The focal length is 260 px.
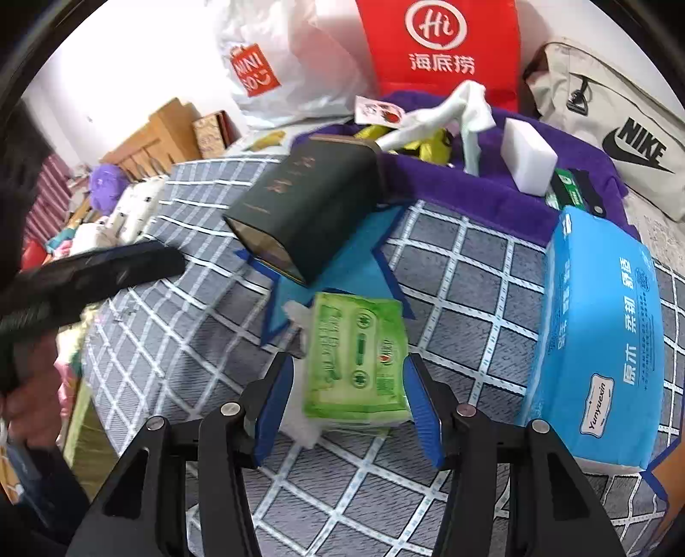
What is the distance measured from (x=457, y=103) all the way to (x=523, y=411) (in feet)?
0.790

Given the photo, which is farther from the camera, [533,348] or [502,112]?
[502,112]

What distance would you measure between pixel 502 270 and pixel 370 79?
39.9 centimetres

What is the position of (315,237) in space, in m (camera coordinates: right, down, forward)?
(-0.022, -0.037, 0.182)

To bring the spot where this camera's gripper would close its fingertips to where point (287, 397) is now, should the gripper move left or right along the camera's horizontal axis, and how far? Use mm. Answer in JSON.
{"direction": "left", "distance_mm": 25}

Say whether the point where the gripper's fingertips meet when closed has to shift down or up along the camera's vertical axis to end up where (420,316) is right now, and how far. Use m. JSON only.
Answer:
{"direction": "up", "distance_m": 0.019}

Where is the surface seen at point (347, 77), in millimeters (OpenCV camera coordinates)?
(0, -343, 322)

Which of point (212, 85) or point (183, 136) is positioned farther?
point (183, 136)

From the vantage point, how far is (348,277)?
20.0 cm

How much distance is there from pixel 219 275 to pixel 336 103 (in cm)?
32.6

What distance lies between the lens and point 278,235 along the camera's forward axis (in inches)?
6.19

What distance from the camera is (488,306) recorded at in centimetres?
16.2

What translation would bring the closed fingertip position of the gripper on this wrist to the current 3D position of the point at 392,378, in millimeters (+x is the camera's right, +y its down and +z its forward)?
(22, 9, 0)

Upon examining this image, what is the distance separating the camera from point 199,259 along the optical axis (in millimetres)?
253

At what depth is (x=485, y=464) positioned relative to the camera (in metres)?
0.050

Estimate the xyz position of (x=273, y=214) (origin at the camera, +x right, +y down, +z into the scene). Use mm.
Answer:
(-49, -50, 165)

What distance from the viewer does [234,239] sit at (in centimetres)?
25.0

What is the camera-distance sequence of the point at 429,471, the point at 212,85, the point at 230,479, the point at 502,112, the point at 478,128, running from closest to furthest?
the point at 230,479 → the point at 429,471 → the point at 478,128 → the point at 502,112 → the point at 212,85

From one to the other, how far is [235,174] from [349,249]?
0.227 meters

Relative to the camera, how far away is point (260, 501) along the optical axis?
124 mm

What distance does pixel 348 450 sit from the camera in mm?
134

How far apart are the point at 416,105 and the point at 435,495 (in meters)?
0.450

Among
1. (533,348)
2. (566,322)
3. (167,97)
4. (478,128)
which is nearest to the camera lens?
(566,322)

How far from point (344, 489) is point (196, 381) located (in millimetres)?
137

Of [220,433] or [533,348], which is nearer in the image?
[220,433]

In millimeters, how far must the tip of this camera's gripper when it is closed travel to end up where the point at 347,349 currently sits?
8

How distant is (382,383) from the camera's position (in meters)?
0.127
